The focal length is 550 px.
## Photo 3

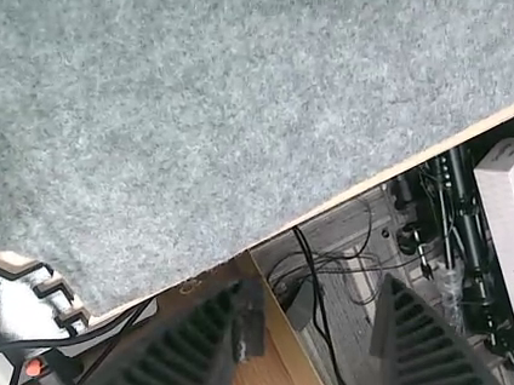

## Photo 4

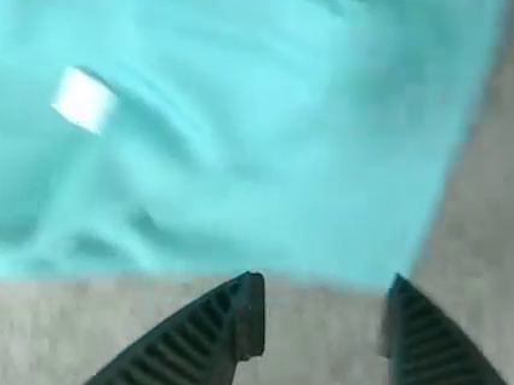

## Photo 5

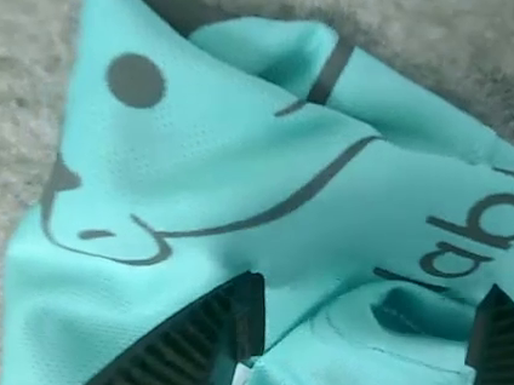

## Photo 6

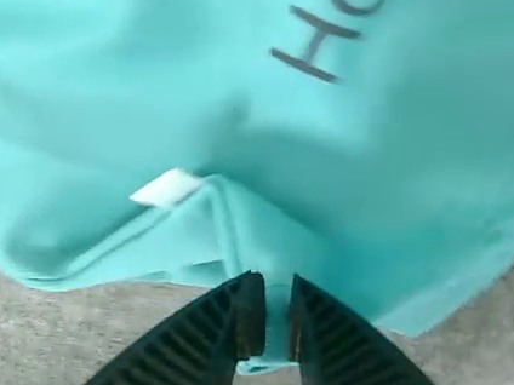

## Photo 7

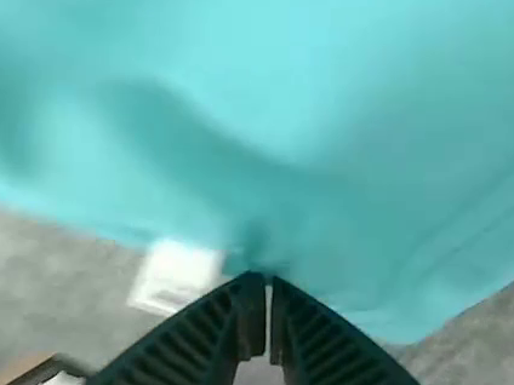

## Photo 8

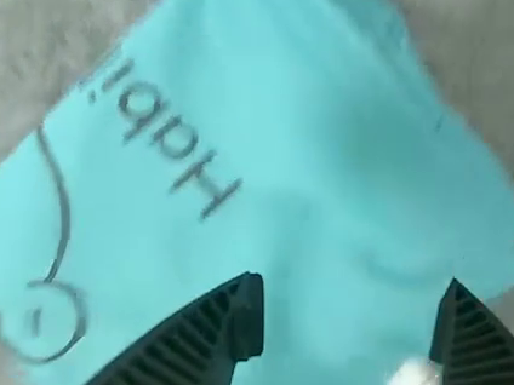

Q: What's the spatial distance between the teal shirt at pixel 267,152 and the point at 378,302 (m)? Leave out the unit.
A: 0.065
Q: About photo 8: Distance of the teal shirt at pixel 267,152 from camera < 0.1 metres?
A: Nope
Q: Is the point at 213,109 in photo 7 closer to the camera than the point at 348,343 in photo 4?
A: Yep
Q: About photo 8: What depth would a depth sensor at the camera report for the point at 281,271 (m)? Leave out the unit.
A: 0.192
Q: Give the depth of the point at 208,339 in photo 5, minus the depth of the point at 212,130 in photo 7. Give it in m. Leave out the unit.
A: -0.026
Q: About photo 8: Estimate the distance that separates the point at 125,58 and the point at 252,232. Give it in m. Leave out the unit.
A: 0.073
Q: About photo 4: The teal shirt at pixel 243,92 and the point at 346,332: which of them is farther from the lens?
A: point at 346,332
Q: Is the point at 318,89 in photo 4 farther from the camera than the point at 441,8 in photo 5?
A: Yep
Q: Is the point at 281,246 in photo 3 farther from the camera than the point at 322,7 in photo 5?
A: Yep
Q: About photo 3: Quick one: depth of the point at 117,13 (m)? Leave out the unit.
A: 0.228
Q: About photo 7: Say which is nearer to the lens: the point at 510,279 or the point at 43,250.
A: point at 510,279
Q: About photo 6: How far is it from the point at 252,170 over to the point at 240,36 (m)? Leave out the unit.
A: 0.038
